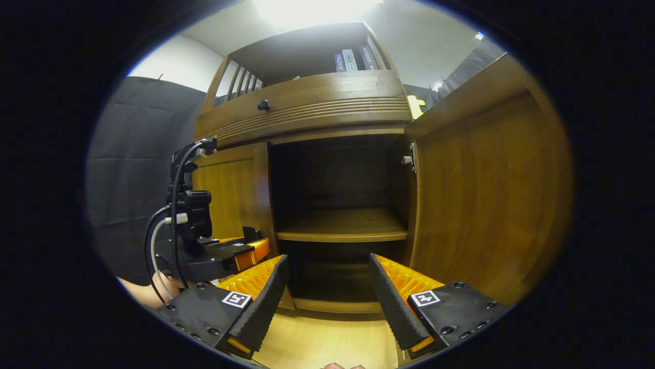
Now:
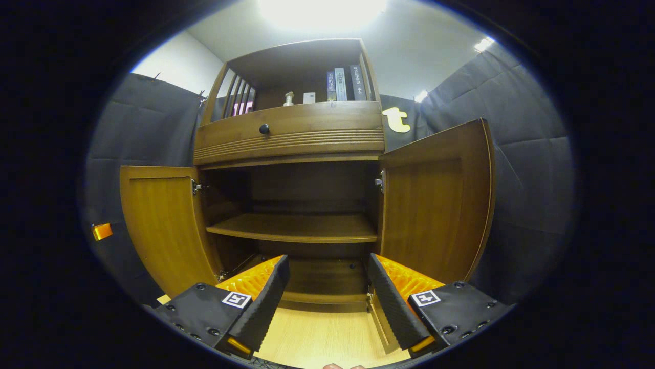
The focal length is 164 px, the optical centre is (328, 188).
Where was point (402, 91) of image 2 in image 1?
[417, 80]
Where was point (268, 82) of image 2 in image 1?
[275, 73]
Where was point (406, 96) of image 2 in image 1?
[422, 84]
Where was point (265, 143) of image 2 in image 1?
[265, 121]
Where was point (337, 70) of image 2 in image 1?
[345, 51]
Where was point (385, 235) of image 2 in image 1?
[419, 230]
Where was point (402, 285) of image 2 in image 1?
on the gripper
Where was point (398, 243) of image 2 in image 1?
[439, 240]
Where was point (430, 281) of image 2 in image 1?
on the gripper
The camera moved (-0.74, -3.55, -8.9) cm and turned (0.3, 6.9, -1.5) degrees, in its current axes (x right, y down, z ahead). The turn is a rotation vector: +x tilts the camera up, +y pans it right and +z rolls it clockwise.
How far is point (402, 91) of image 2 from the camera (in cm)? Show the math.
Match in image 1: (417, 80)
Lens distortion: too large to triangulate
Depth by eye ≈ 109.1 cm
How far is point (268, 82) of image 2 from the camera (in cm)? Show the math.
Match in image 1: (275, 73)
Lens distortion: too large to triangulate
Depth by eye ≈ 72.4 cm
